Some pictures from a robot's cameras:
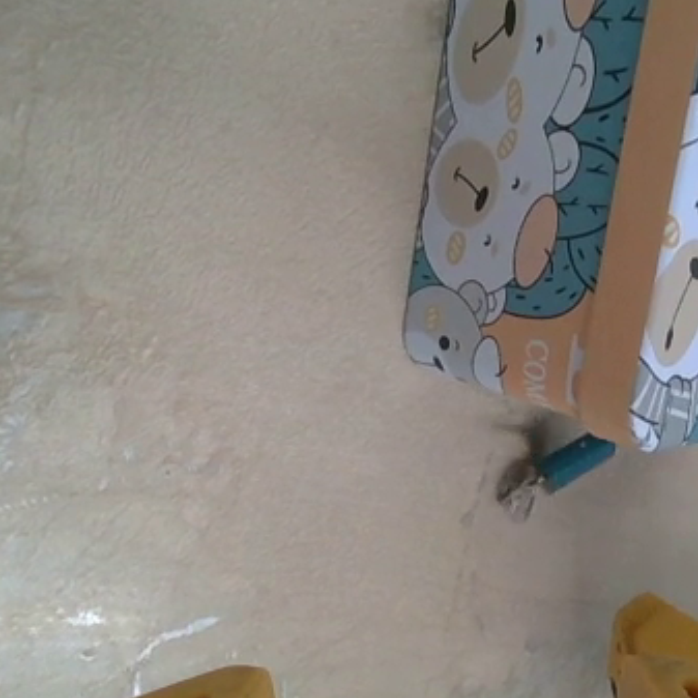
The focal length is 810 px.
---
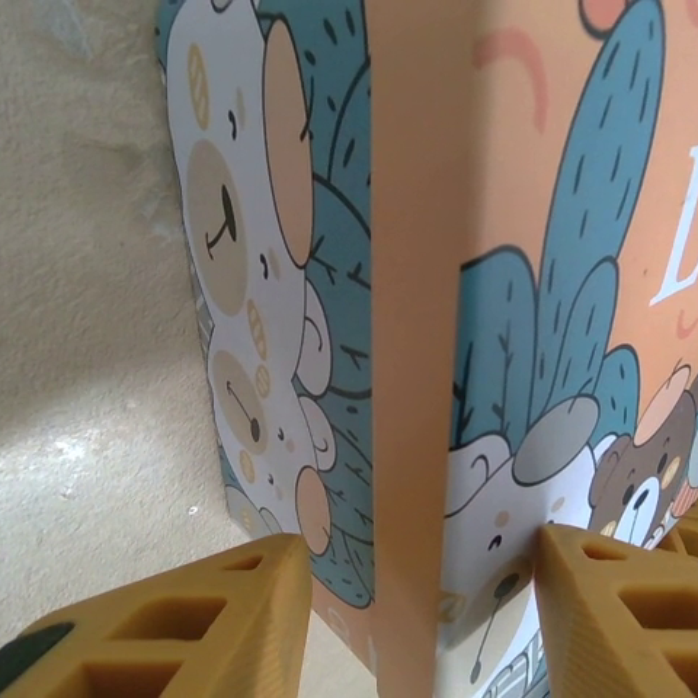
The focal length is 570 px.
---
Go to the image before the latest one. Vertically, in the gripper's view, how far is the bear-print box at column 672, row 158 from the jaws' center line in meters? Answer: up 0.045m
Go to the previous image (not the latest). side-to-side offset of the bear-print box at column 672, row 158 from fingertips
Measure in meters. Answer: right 0.046m
